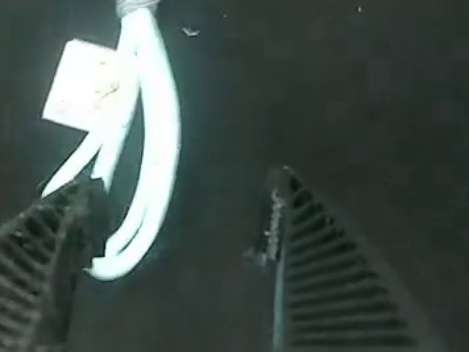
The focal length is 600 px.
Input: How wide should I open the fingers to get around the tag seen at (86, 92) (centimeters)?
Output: 2.5 centimeters.
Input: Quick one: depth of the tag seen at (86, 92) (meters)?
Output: 0.216 meters.
